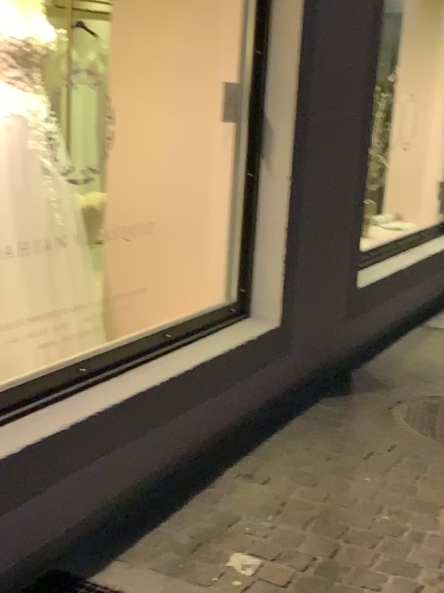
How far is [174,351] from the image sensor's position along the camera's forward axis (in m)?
3.35

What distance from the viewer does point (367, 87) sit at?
14.2 feet

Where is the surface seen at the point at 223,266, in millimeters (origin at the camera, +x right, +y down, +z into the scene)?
(6, -125, 3970)

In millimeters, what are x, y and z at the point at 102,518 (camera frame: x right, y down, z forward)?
(-359, 665, 2863)

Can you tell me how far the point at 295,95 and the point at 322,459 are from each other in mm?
1413

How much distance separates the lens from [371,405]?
13.3 feet

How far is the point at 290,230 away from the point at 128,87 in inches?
35.3

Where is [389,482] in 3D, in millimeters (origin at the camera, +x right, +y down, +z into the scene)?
(582, 644, 3307)

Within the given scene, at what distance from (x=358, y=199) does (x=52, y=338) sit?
65.1 inches

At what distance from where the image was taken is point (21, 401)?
2.67 metres

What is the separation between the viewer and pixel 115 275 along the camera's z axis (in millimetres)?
4034

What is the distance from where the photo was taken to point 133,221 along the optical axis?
402 cm

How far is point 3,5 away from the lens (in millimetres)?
3388

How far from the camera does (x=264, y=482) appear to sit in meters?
3.24

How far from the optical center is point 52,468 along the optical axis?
2604 millimetres
